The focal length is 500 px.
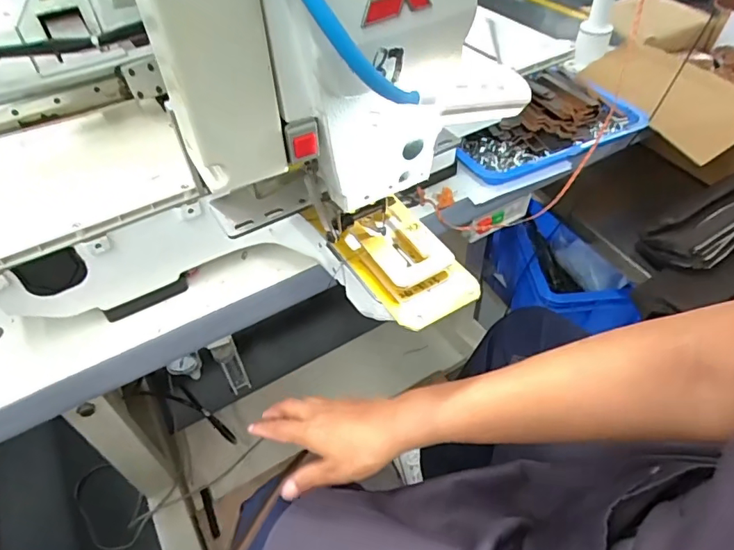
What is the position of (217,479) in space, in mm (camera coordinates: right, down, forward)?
(-309, 422, 1040)

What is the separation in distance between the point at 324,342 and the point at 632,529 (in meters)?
1.016

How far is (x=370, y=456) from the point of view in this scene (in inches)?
16.62

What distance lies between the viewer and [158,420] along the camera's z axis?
1090 mm

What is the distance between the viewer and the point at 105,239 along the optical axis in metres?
0.467

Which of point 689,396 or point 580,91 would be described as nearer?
point 689,396

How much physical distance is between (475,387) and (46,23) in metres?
0.689

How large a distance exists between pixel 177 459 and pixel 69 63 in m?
0.841

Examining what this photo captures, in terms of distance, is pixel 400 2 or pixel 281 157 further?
pixel 281 157

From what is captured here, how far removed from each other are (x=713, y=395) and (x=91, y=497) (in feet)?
4.239

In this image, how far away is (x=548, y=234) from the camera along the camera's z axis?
105.6 cm

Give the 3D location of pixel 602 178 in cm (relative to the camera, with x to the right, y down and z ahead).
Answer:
(38.0, -15.5, 81.2)

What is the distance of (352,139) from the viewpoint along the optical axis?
28.0 cm

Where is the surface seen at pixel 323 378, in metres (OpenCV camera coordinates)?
(-0.101, 0.241, 1.178)

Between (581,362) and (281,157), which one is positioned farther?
(581,362)

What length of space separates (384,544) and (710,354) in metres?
0.320

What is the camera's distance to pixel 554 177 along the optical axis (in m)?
0.683

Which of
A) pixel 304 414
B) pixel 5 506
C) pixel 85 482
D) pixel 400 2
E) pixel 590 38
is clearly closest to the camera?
pixel 400 2

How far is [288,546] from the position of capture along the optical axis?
0.446 m

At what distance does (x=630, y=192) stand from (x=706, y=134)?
0.506 ft

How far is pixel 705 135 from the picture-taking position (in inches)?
27.07

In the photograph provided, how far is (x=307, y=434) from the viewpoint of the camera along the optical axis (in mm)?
455

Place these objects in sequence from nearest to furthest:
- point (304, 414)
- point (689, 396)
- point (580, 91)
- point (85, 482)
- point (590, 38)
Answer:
1. point (689, 396)
2. point (304, 414)
3. point (580, 91)
4. point (590, 38)
5. point (85, 482)
